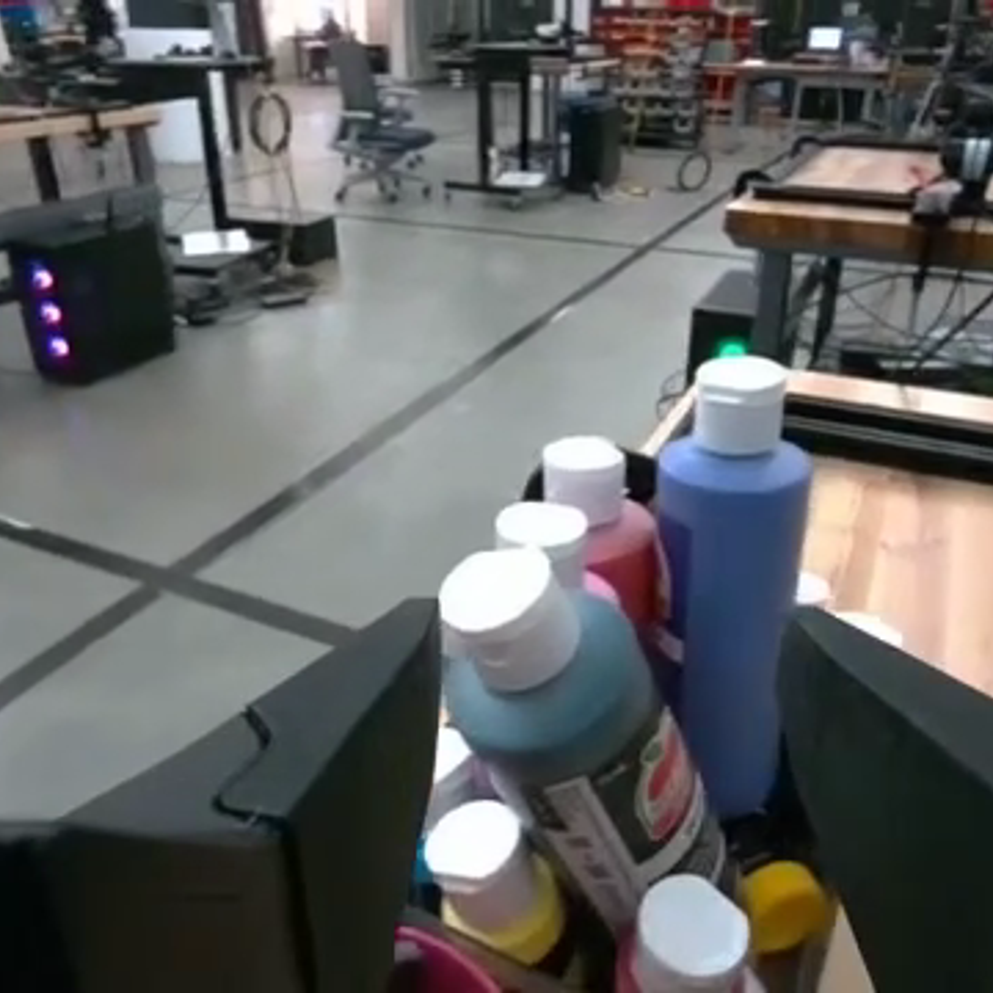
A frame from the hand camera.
Looking through the camera, the paint bottles near (616,724) is about 20.8 centimetres away.
I need to move sideways to line up with the paint bottles near (616,724), and the move is 0.9 centimetres to the right.
In the gripper's camera frame, the direction toward the paint bottles near (616,724) is down.
